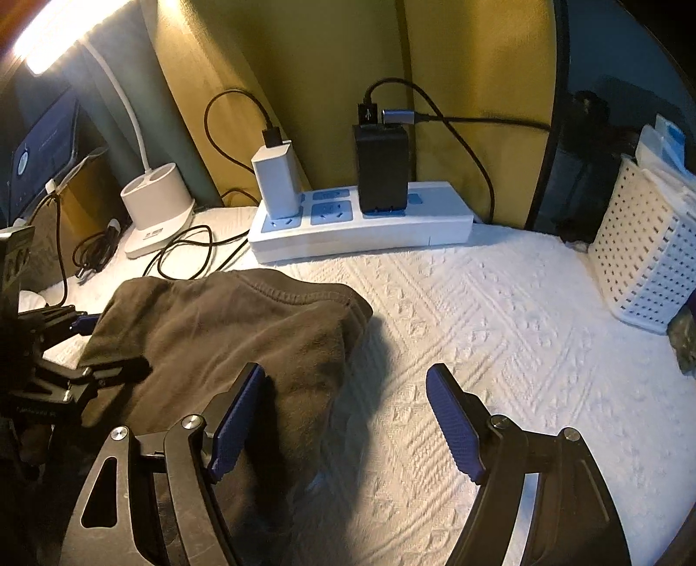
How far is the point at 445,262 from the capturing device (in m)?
0.198

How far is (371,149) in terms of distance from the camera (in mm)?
162

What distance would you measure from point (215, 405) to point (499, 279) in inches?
7.78

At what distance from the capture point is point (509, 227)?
21.8cm

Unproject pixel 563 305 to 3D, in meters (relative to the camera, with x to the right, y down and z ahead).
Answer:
(0.168, 0.005, 0.157)

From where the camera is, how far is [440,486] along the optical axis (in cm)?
10.3

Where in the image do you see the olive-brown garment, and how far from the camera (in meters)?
(226, 331), 0.153 meters

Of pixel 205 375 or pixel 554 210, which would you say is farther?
pixel 554 210

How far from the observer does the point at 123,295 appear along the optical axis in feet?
0.512

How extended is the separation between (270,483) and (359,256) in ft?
0.556

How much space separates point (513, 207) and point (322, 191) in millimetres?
178

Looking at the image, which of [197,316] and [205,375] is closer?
[205,375]

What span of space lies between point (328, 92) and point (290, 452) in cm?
24.2

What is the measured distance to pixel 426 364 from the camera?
14.8 centimetres

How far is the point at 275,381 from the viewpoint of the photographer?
11.6 cm

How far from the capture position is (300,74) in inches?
6.15

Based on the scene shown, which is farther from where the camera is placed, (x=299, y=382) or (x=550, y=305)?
(x=550, y=305)

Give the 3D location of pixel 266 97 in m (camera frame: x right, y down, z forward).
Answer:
(-0.064, -0.165, 0.167)

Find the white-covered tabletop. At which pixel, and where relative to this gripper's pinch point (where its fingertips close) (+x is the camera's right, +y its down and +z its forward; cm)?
(500, 331), offset (10.0, -1.6, 2.5)

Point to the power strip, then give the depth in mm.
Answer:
(360, 226), 197 mm
